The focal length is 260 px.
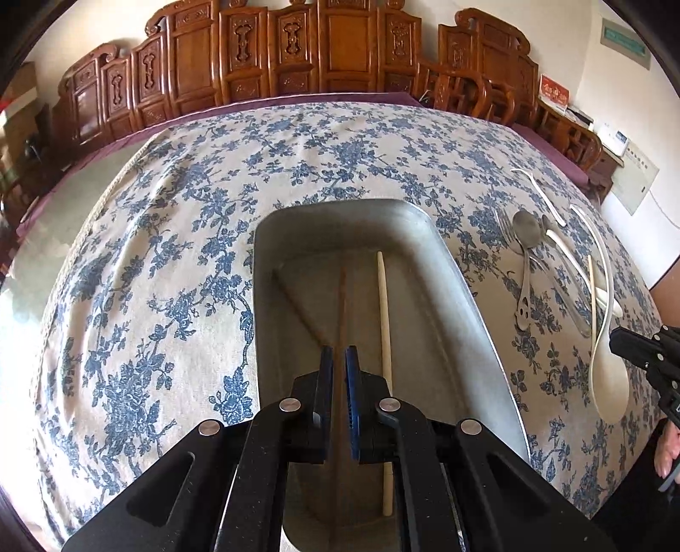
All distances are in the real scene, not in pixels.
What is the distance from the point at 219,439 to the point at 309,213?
0.155m

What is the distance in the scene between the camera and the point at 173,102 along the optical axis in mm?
805

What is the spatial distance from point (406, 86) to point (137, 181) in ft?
3.946

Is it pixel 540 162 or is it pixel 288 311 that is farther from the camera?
pixel 540 162

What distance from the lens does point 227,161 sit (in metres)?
0.320

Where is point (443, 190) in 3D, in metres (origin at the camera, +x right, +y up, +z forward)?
(0.130, 0.123, 0.292)

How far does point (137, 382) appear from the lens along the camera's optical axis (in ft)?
0.484

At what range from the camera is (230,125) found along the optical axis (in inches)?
16.14

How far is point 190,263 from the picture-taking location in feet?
0.701

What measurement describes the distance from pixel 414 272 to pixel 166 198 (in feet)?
1.020

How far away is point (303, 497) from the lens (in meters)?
0.117

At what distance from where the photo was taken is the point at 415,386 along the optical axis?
0.530 ft

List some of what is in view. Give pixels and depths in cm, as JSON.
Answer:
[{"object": "dark brown chopstick", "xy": [342, 306], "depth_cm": 19.3}, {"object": "pale chopstick", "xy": [385, 323], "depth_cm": 18.3}, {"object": "grey metal tray", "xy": [439, 304], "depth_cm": 18.0}]

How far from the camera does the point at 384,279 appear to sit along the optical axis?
203 millimetres

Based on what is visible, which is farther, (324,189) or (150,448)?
(324,189)

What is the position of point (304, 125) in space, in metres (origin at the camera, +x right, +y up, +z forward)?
(-0.063, 0.289, 0.395)

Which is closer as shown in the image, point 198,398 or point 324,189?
point 198,398

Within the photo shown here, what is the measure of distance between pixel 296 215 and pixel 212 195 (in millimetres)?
164
